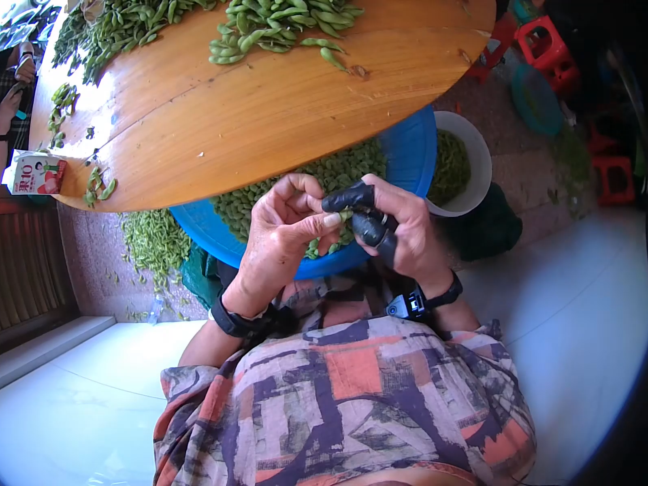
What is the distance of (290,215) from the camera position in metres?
0.262

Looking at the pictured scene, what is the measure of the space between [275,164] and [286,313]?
0.601 feet

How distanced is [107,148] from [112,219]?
111.6 cm

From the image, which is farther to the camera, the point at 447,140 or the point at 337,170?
the point at 447,140

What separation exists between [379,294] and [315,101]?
0.260 meters

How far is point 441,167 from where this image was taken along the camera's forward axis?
75.9 cm

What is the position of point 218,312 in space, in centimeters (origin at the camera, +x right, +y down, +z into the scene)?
(-11.9, 8.2, 26.0)

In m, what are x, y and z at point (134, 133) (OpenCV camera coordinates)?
(-0.236, -0.139, 0.223)

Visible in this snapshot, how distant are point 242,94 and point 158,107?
0.113 metres

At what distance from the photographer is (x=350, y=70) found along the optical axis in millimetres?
220

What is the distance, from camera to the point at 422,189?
0.305 m

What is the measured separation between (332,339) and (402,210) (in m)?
0.154

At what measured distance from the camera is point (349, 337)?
0.259m

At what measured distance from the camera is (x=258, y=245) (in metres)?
0.231

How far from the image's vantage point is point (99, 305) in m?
1.011

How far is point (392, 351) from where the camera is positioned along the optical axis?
237 millimetres

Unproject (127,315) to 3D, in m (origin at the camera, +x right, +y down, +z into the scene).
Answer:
(-1.088, 0.441, 1.037)

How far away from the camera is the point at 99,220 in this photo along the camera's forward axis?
3.158ft

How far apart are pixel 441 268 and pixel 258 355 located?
22.0cm
